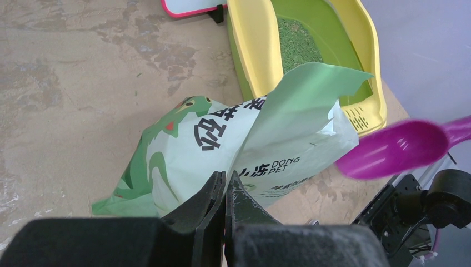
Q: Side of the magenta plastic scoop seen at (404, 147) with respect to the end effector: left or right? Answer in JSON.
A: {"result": "right"}
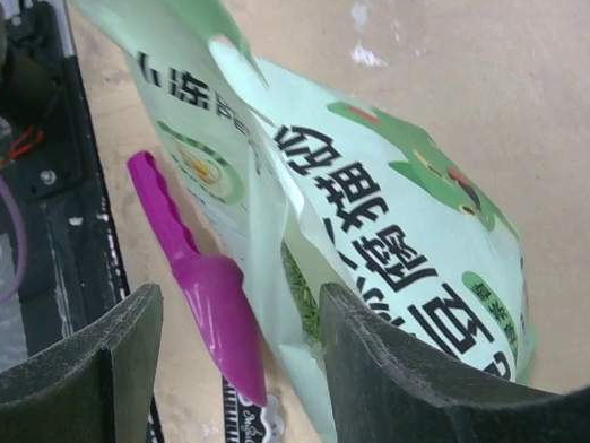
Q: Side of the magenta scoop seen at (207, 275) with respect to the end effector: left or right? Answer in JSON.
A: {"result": "left"}
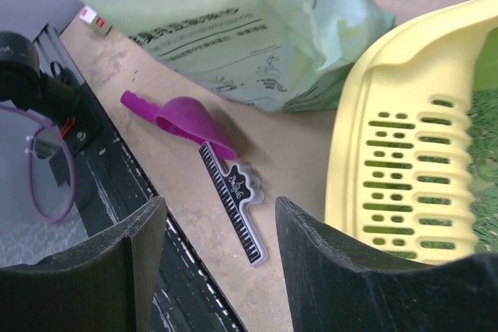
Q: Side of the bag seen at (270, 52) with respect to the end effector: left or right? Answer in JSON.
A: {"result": "right"}
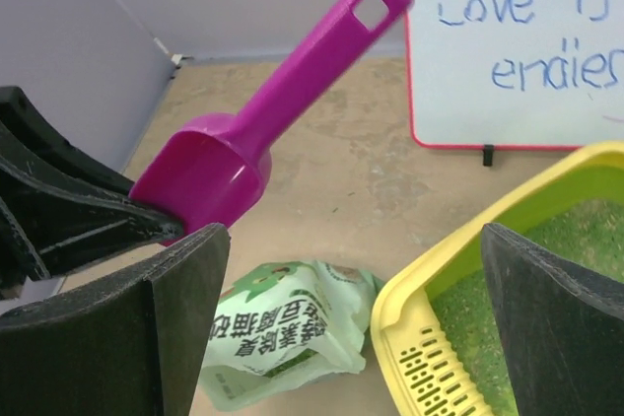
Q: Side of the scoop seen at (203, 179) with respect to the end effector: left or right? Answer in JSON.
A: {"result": "left"}
